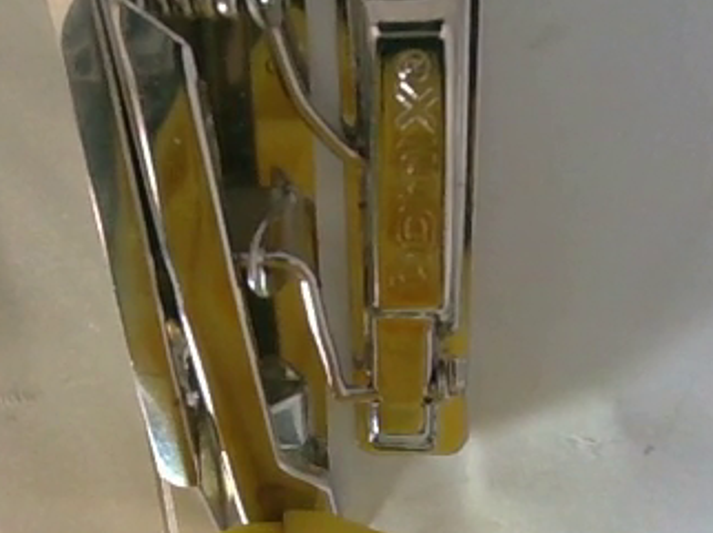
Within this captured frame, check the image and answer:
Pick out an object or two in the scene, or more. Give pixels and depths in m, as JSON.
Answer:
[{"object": "metal clip", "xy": [417, 186], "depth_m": 0.072}]

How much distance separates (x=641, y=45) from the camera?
7.3 cm

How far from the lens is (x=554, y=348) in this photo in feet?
0.289

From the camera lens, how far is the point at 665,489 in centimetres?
9.9

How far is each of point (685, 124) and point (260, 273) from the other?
0.128 ft

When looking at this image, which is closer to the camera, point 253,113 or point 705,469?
point 253,113

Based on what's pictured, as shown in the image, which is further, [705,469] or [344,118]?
[705,469]

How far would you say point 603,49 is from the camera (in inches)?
2.87

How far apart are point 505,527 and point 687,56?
55 mm

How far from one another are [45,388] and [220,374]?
21mm

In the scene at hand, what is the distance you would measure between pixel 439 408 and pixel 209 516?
28mm

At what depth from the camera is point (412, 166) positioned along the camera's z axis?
0.233 ft

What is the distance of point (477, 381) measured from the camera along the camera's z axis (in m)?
0.090

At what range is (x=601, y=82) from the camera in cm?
7.4

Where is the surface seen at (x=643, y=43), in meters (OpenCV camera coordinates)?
(0.024, -0.019, 0.073)

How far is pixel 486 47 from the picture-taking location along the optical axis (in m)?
0.072

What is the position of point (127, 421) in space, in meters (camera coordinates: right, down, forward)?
(-0.024, 0.016, 0.090)

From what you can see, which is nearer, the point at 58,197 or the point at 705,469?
the point at 58,197
